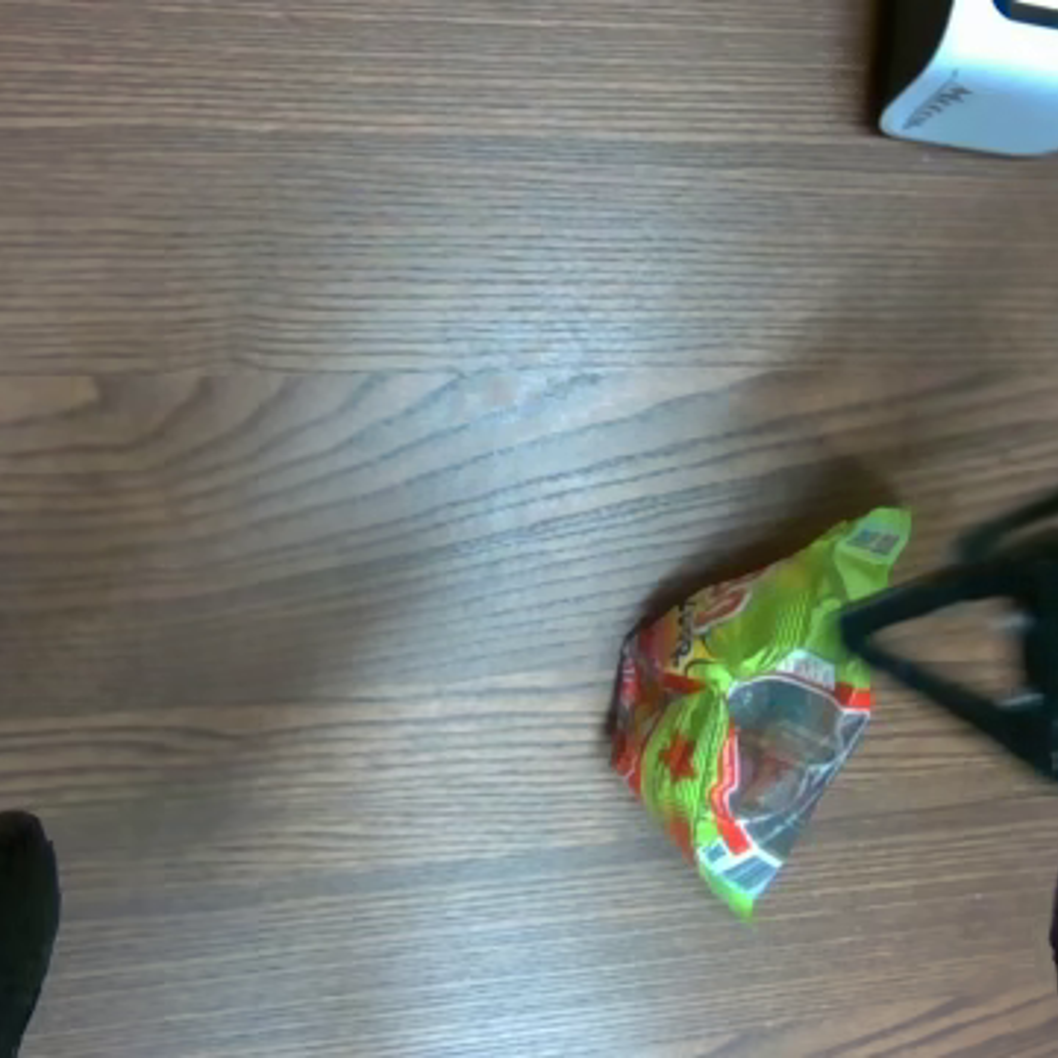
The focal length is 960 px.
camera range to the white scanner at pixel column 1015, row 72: 14in.
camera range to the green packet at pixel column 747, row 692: 13in.
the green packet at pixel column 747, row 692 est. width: 3in.
